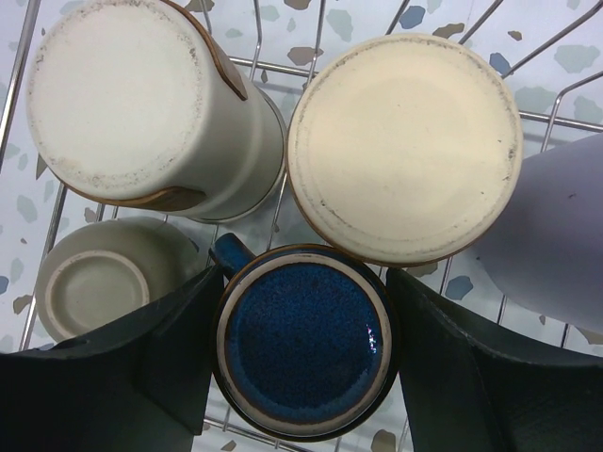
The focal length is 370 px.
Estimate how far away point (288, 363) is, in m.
0.108
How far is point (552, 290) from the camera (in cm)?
12.3
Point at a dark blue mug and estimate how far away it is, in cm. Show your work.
Position in the image: (306, 331)
Edge pixels: (216, 339), (398, 333)
Size in the image = √((398 - 216)² + (339 - 333)²) = 182 px
Real size ≈ 5.5 cm
Depth = focal length · real size / size in the image = 370 · 5.5 / 182 = 11.2 cm
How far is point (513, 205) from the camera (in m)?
0.140
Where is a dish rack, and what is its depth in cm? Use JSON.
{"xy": [551, 121], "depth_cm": 17.3}
